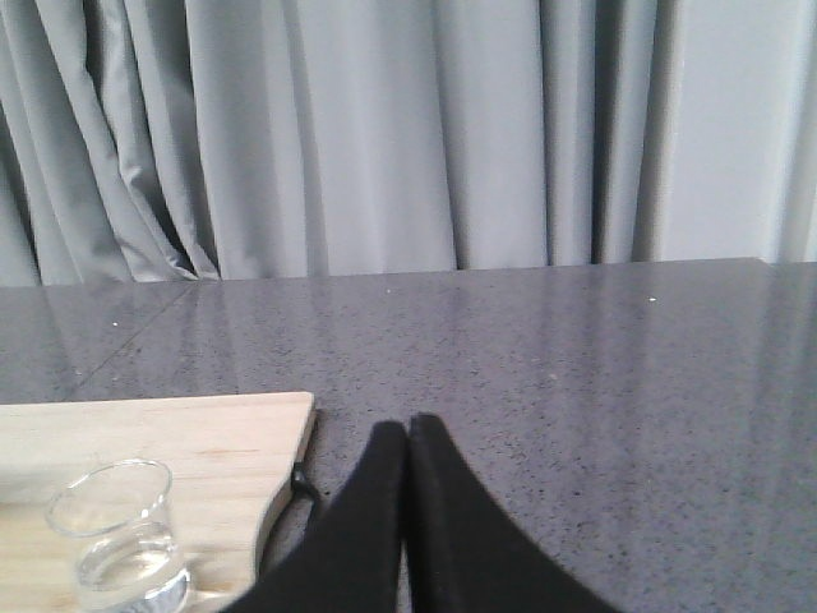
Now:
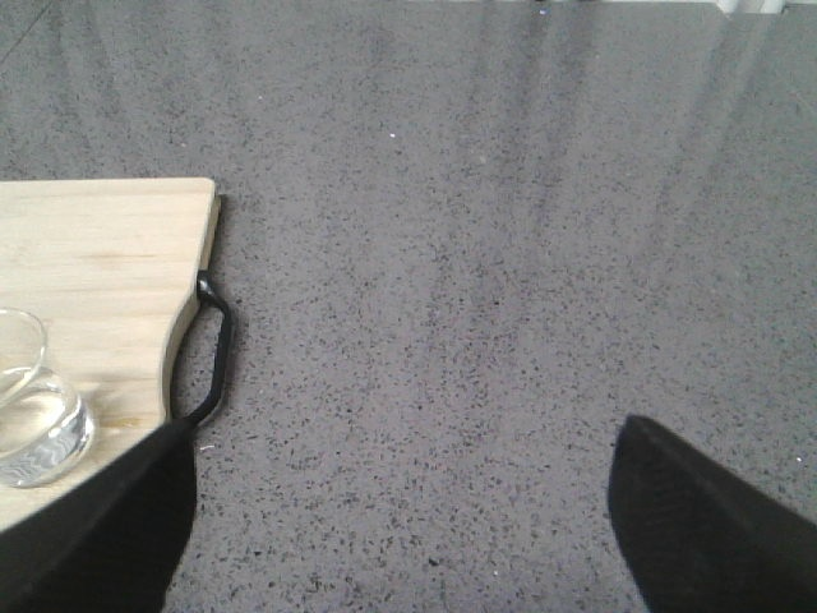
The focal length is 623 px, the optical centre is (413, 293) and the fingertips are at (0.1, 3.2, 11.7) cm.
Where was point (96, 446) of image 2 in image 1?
[190, 608]
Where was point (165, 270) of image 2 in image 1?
[265, 461]
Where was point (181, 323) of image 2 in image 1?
[275, 508]
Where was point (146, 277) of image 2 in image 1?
[248, 467]
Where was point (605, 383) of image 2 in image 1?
[699, 567]
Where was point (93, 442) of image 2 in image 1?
[188, 604]
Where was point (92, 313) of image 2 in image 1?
[199, 496]
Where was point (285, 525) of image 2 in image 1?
out of view
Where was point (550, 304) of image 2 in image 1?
[633, 495]
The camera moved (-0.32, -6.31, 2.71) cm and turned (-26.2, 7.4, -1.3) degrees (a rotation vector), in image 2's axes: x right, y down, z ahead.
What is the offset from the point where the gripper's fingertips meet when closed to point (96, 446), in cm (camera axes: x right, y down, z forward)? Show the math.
Same point in image 1: (190, 608)
Lens distortion: small
With the camera's turn undone = (190, 608) rotated by (26.2, -7.4, 1.3) degrees = (121, 301)
Parallax in y = 301 − 446 = -145 px
Pixels from centre = 301 − 293 = 8 px
Depth = (focal length × move down − pixels from centre × move ahead) / parallax = (623 × (-6.31) − 8 × 2.71) / (-145) = (-3931.13 − 21.68) / (-145) = -3952.81 / (-145) = 27.3 cm
Right of the camera ≈ -13.8 cm
Down from the camera ≈ 6.6 cm
From the fingertips = (right, down, depth) − fingertips = (-13.8, 6.6, 27.3) − (0.1, 3.2, 11.7) = (-13.9, 3.4, 15.6) cm
Between the fingers? no
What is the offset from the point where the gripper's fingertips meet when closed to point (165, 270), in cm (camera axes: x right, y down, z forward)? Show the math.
Same point in image 1: (265, 461)
Lens distortion: small
With the camera's turn undone = (265, 461) rotated by (26.2, -7.4, 1.3) degrees = (178, 167)
Parallax in y = 167 − 270 = -103 px
Pixels from centre = 167 − 293 = -126 px
Depth = (focal length × move down − pixels from centre × move ahead) / parallax = (623 × (-6.31) − (-126) × 2.71) / (-103) = (-3931.13 − (-341.46)) / (-103) = -3589.67 / (-103) = 34.9 cm
Right of the camera = (x − centre x) × depth / focal length = (165 − 413) × 34.9 / 623 = -13.9 cm
Down from the camera = (y − centre y) × depth / focal length = (270 − 293) × 34.9 / 623 = -1.3 cm
From the fingertips = (right, down, depth) − fingertips = (-13.9, -1.3, 34.9) − (0.1, 3.2, 11.7) = (-14.0, -4.5, 23.2) cm
Between the fingers? no
